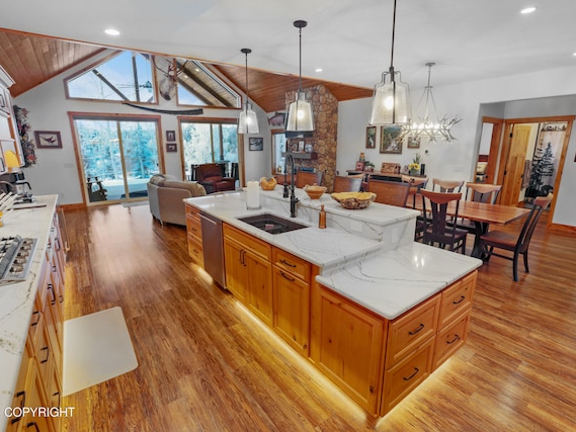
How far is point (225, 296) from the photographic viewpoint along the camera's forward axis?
324 centimetres

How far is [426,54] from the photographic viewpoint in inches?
150

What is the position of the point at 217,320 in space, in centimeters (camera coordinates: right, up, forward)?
(-67, -99, 283)

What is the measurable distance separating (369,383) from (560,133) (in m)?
9.16

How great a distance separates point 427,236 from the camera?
12.4ft

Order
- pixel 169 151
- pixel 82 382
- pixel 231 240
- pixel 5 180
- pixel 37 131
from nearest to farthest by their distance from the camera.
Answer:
pixel 82 382, pixel 231 240, pixel 5 180, pixel 37 131, pixel 169 151

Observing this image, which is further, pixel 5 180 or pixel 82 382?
pixel 5 180

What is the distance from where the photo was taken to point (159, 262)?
416cm

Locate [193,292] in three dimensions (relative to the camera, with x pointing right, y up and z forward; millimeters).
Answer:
(-1046, -856, 3332)

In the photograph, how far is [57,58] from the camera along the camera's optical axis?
5.97 m

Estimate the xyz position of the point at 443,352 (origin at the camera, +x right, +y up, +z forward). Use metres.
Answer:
(1.07, -0.94, 2.07)

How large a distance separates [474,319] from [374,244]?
4.98 ft

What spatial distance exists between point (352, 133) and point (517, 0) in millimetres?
5751

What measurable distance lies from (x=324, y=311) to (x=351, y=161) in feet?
22.2

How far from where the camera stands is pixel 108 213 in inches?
280

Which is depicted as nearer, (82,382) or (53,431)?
(53,431)

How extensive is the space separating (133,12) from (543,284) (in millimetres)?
5083

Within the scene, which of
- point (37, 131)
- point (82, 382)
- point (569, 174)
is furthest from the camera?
point (37, 131)

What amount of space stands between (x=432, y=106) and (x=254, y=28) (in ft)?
15.0

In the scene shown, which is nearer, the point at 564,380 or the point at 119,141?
the point at 564,380

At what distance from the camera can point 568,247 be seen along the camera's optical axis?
15.6ft

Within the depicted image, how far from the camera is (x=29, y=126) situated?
6951mm

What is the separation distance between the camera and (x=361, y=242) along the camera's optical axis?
2.24 m
